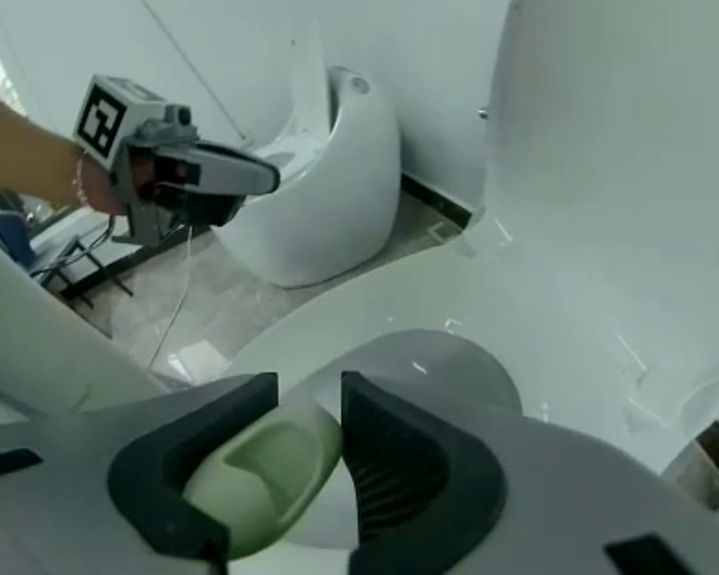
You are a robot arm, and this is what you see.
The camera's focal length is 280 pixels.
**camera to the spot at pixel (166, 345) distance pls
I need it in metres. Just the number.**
0.917

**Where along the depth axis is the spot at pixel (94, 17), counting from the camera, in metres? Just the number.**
0.505

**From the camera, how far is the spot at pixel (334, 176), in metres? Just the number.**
0.683

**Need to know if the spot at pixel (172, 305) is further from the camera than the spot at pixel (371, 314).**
Yes

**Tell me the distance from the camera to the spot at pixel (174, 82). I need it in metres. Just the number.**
0.866

